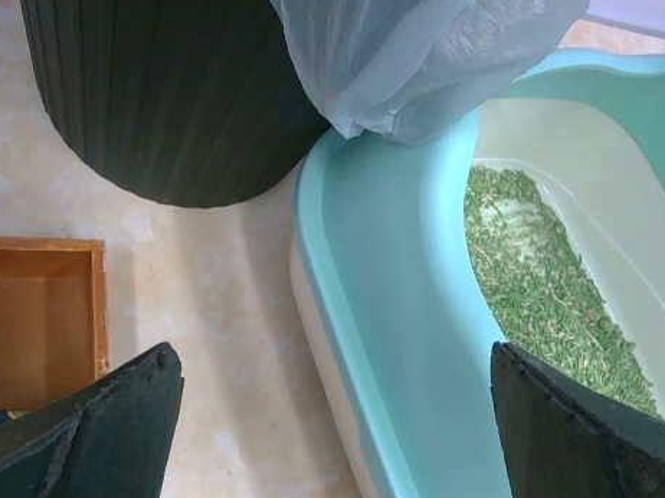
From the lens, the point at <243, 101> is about twenty-five centimetres away.
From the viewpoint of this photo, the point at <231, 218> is thirty-eight centimetres away.
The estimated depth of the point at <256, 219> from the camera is thirty-nine centimetres.
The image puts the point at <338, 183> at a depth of twenty-nine centimetres.
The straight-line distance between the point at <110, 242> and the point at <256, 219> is ten centimetres.
